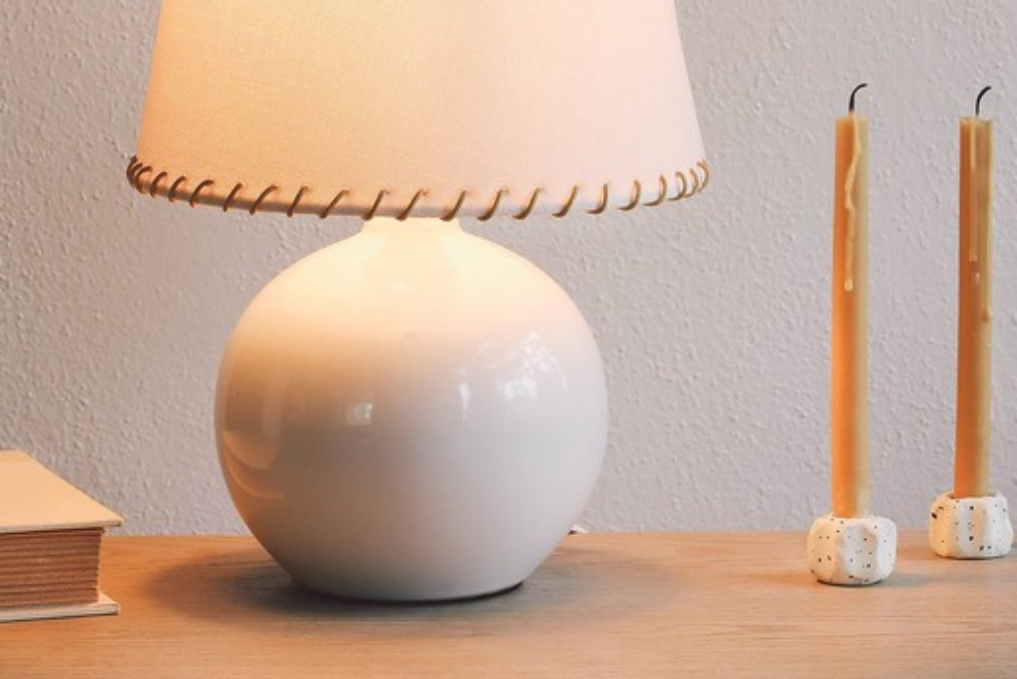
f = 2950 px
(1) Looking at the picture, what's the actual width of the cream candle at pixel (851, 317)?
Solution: approx. 2 cm
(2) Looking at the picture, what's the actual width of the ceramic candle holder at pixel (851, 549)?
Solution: approx. 4 cm
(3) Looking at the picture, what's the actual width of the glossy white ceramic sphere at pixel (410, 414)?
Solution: approx. 18 cm
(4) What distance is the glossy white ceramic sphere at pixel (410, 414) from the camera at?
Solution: approx. 137 cm
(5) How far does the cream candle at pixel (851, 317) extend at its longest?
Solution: approx. 21 cm
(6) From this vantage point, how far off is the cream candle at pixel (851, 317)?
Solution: approx. 146 cm
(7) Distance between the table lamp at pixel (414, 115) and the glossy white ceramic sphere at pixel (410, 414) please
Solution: approx. 15 cm
